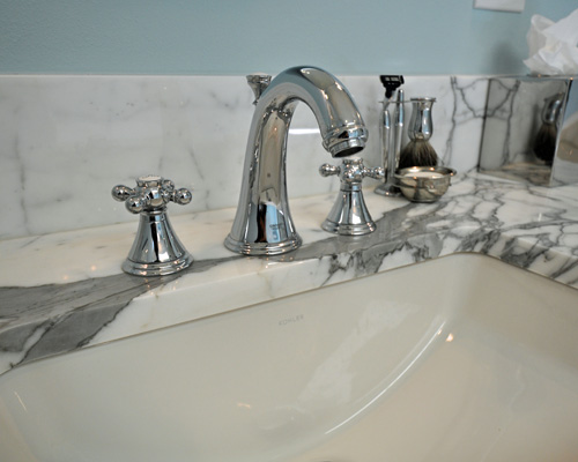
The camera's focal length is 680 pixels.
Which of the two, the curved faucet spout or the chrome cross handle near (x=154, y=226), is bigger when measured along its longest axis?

The curved faucet spout.

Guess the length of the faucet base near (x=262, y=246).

Approximately 7.1 cm.

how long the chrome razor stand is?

Approximately 13.4 cm.

